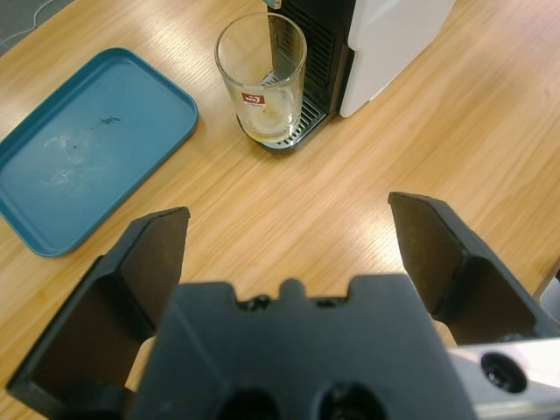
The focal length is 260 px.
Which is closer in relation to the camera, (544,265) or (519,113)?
(544,265)

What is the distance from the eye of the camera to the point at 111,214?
0.287 metres

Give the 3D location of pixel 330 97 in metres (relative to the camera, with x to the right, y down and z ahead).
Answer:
(0.044, -0.129, 0.259)

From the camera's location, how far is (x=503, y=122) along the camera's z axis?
0.305 metres

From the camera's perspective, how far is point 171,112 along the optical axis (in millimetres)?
311

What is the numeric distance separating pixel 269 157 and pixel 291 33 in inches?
4.74

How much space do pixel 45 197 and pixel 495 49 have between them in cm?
58.2

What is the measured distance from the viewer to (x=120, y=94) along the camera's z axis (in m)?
0.318

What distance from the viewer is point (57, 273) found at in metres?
0.273

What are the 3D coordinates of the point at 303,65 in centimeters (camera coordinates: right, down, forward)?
(1.4, -12.5, 20.1)

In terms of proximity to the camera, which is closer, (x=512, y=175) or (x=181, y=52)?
(x=512, y=175)

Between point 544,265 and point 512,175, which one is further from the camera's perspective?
point 512,175

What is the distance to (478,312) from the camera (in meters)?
0.073

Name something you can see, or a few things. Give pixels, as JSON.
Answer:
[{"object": "glass", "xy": [262, 75]}]

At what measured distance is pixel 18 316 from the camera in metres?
0.264

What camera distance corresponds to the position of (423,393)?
39 mm

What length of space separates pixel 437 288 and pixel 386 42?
9.22 inches

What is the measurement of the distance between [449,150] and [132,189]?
14.20 inches
